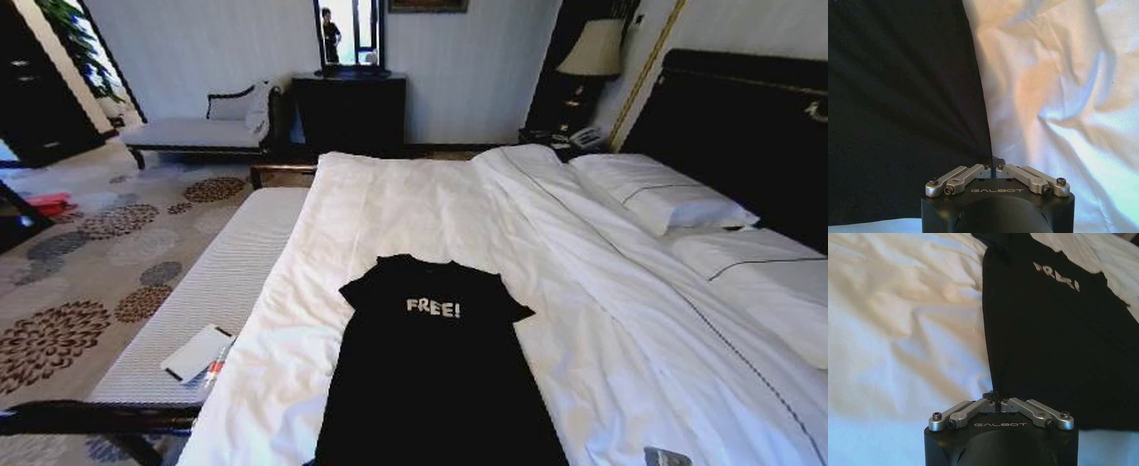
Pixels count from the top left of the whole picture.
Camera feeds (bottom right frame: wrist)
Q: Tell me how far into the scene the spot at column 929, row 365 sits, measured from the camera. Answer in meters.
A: 0.23 m
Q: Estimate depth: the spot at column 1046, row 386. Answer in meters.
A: 0.30 m
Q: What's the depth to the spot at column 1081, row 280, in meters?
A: 0.67 m
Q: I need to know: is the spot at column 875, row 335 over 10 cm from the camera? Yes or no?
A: yes
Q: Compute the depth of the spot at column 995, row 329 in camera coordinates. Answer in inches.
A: 12 in
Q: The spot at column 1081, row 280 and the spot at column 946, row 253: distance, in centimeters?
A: 50 cm
